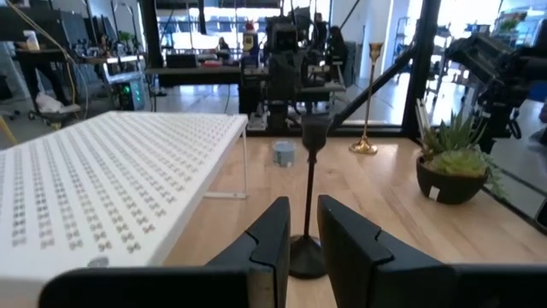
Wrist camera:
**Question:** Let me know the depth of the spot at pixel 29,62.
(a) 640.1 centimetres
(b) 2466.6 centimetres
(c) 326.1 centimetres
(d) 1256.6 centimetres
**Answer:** c

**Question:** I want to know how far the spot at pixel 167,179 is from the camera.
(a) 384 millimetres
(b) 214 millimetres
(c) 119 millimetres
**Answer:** b

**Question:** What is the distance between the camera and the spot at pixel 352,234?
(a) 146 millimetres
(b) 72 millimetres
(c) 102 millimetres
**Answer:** b

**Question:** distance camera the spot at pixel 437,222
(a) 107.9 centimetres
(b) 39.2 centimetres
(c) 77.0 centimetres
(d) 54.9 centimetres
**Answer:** b

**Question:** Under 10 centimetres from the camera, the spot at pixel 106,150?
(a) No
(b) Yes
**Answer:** a

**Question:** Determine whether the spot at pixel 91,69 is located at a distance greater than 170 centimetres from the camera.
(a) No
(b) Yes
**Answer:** b

